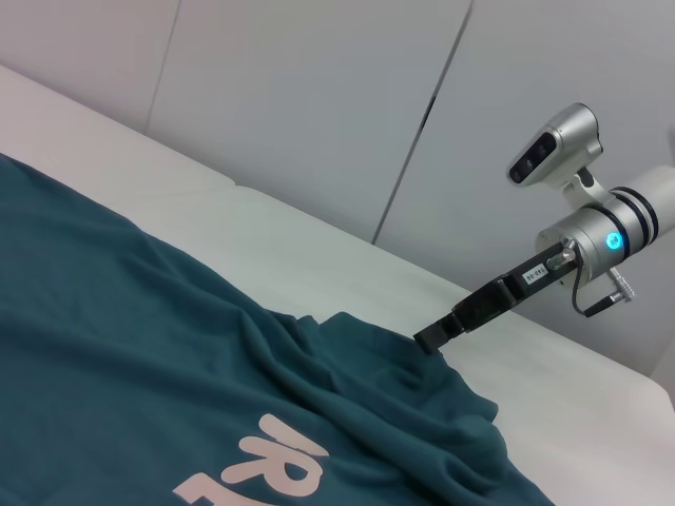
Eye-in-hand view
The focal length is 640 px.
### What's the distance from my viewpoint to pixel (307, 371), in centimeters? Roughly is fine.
Maybe 45 centimeters.

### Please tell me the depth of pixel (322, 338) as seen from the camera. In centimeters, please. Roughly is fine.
It's 50 centimeters away.

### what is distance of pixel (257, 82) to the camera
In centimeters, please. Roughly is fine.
It's about 90 centimeters away.

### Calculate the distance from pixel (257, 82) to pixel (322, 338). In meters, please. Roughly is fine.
~0.51 meters

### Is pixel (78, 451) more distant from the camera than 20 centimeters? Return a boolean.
true

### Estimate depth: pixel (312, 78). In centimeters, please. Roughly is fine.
87 centimeters from the camera.

